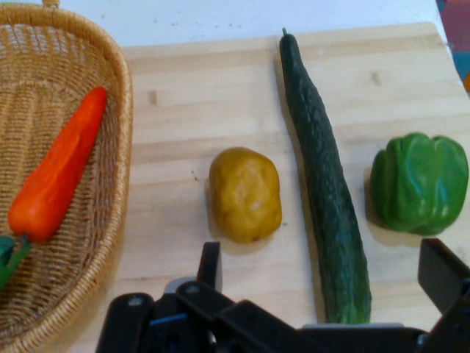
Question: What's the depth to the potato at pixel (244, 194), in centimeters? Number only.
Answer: 36.9

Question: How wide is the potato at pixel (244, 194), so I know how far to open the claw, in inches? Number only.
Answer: 2.4

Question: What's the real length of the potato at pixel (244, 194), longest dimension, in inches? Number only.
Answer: 3.4

